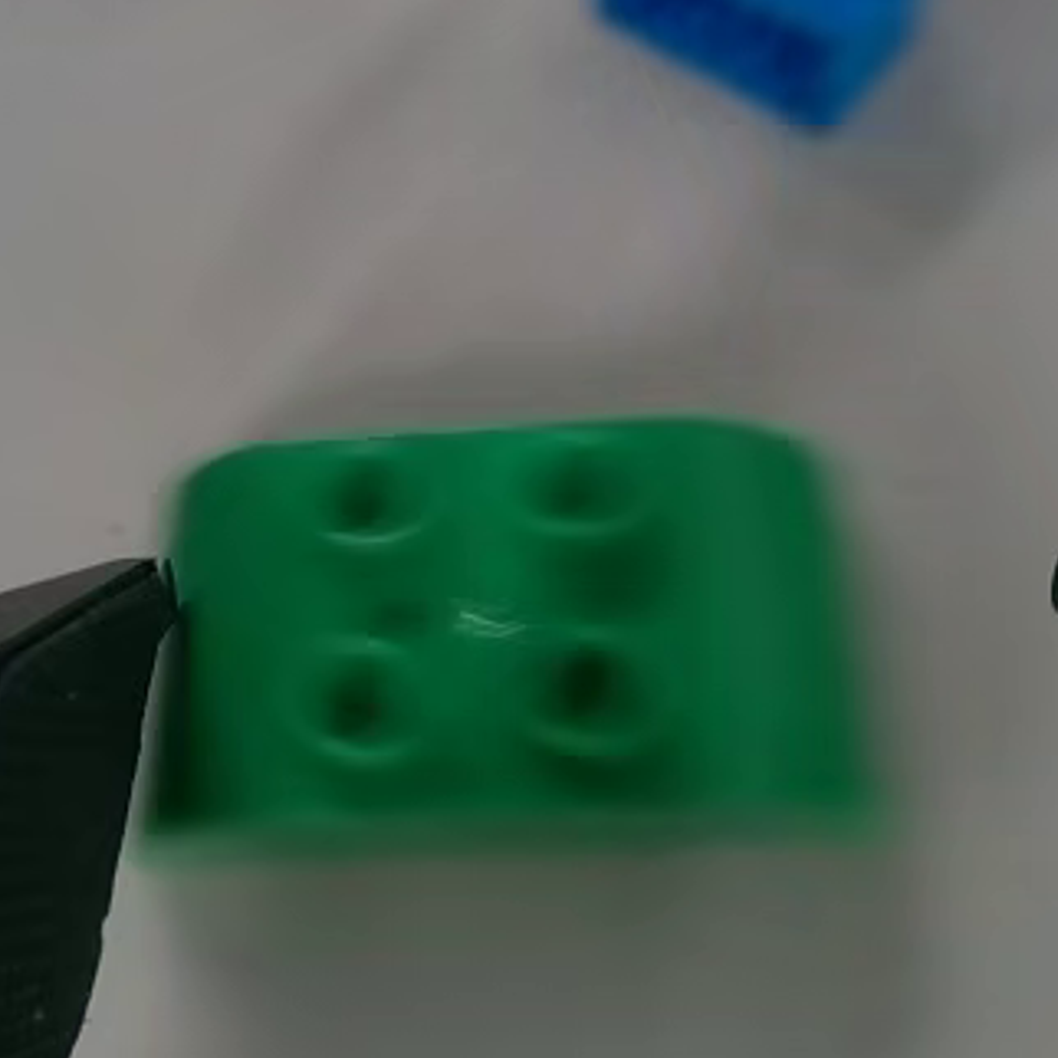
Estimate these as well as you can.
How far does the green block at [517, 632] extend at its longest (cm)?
around 5.4 cm
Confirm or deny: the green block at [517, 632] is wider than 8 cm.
no
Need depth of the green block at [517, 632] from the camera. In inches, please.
around 3.8 in
